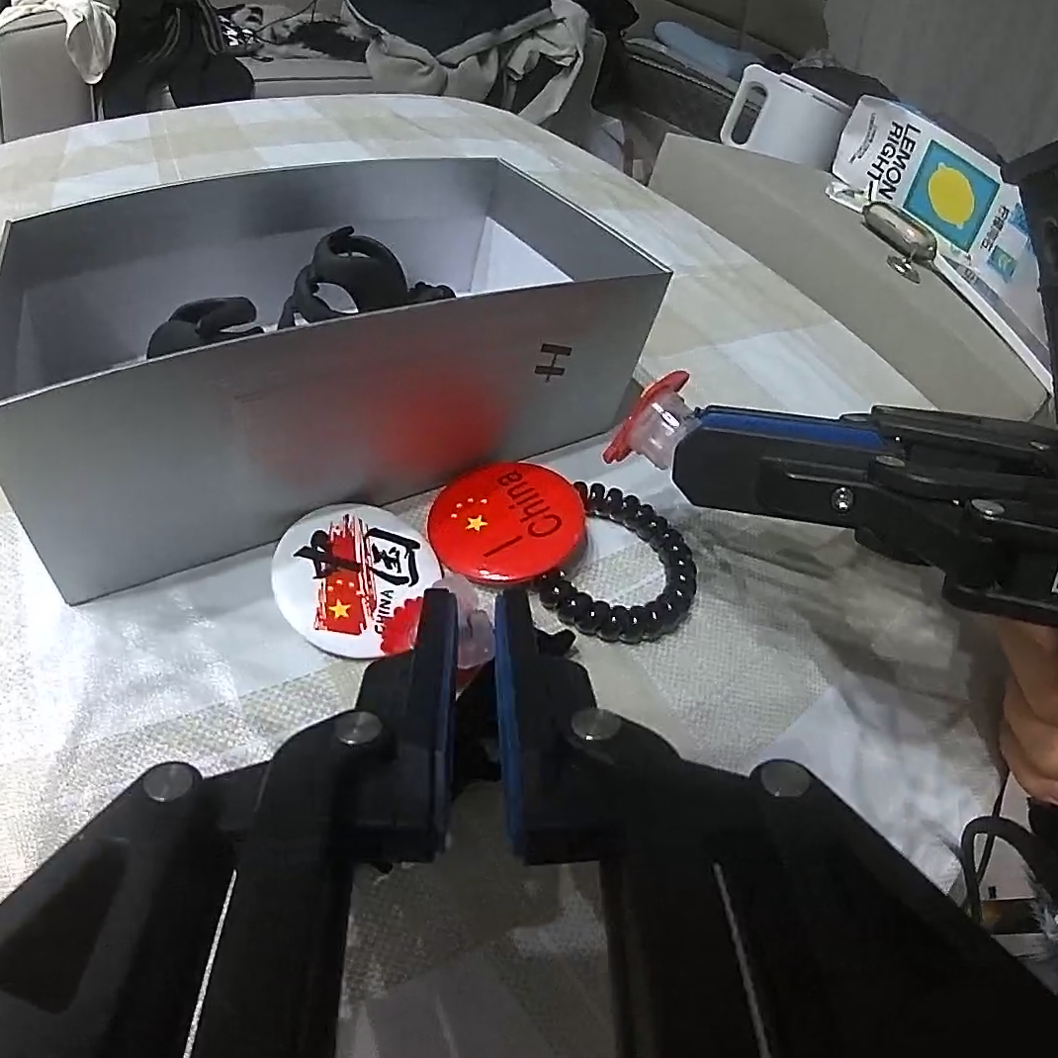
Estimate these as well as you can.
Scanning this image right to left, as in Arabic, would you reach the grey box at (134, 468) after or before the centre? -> After
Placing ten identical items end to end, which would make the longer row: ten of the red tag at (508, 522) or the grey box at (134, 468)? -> The grey box
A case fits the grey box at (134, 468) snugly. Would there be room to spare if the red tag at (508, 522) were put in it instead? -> Yes
